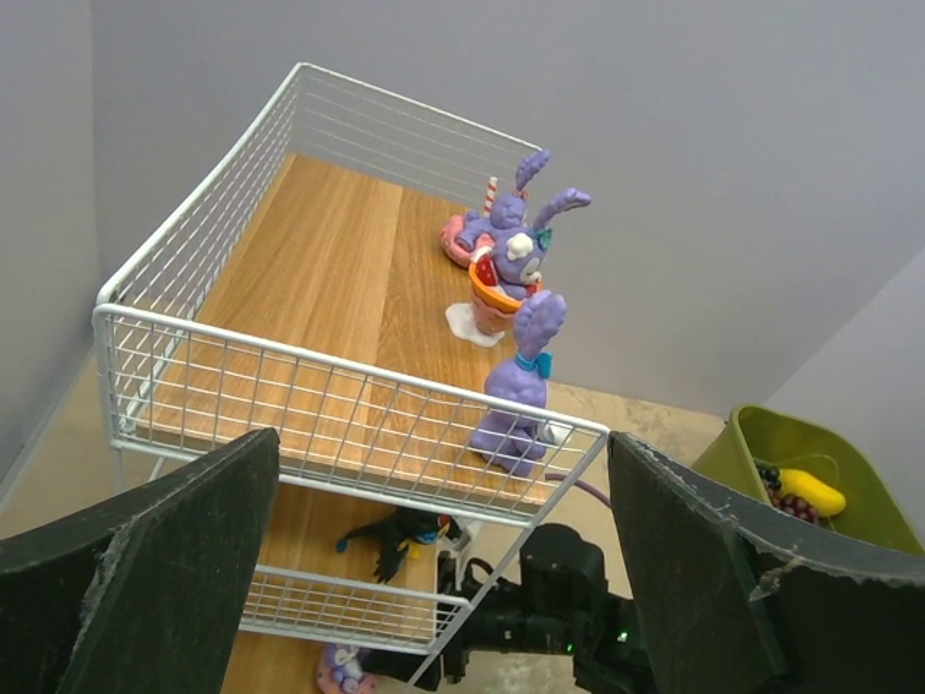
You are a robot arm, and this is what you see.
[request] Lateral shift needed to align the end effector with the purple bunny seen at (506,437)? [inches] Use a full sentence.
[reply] The side-to-side move that centers the gripper on the purple bunny seen at (506,437) is 0.9 in right.
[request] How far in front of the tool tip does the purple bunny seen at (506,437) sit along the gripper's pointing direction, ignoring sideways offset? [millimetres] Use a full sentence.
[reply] The axial distance from the jaws to the purple bunny seen at (506,437) is 56 mm.
